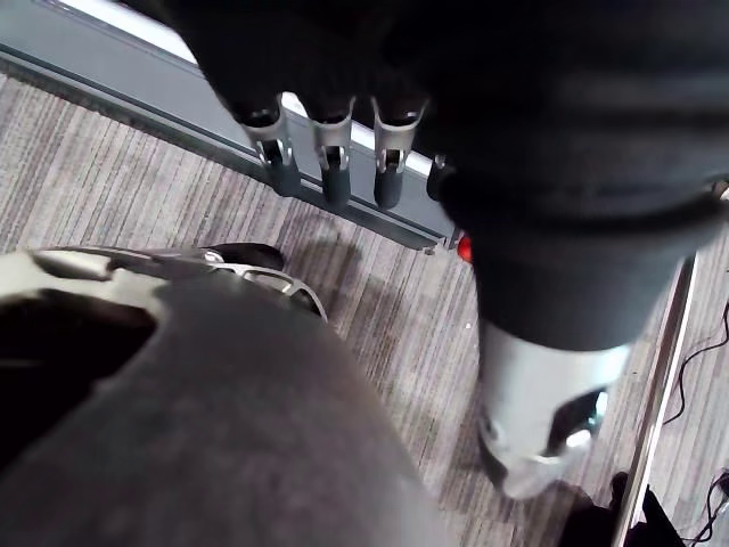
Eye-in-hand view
1. Estimate the camera's range to point x=131, y=223. (Unit: centimetres)
50.1
2. Can you tell me which is farther away, point x=502, y=527 or point x=473, y=243?
point x=502, y=527
3. Given point x=127, y=144 and point x=242, y=468, return the one closer to the camera.
point x=242, y=468
4. Work out how far point x=414, y=415 is from the camera's viewpoint. (Unit: centimetres)
62.4
5. For this image, determine the depth of point x=505, y=473. (Unit: centimetres)
10.3
